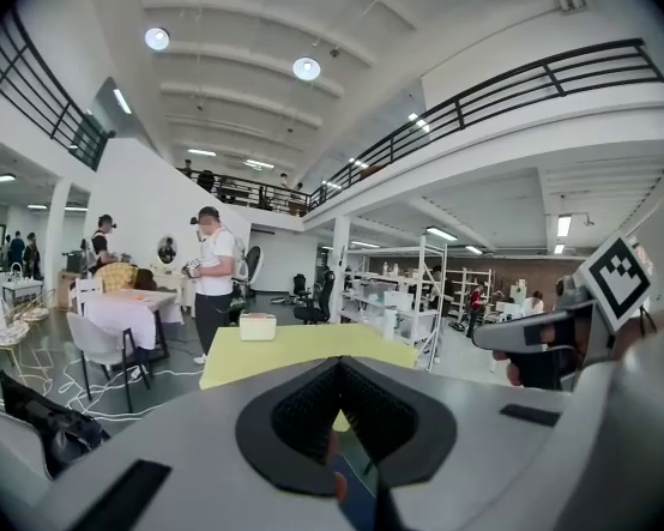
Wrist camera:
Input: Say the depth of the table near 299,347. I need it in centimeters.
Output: I'd say 99.1 centimeters.
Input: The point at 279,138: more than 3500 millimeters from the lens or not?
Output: Yes.
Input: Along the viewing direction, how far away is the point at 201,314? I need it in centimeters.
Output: Looks like 146.6 centimeters.
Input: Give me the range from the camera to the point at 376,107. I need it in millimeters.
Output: Looks like 3249 millimeters.
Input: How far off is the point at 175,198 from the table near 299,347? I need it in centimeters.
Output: Just about 401.7 centimeters.
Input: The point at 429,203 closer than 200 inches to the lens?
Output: Yes.
